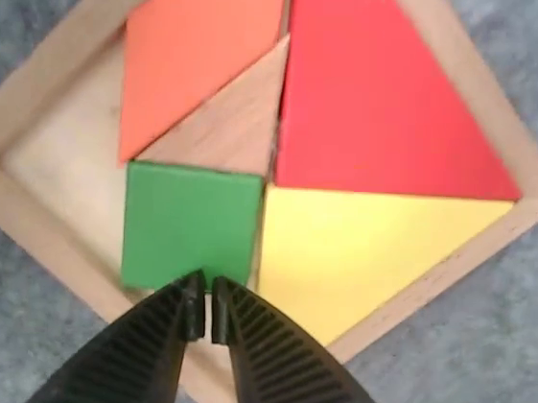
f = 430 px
Operator: open gripper how much for the green square? [centimetres]
Robot: 3.7 cm
Operator: Where along the depth axis is the red triangle at [375, 99], counting from the camera? [centimetres]
Robot: 10.9 cm
Operator: How far are the green square at [193, 225] and the yellow triangle at [356, 253] from each other? [centimetres]
Robot: 4.6 cm
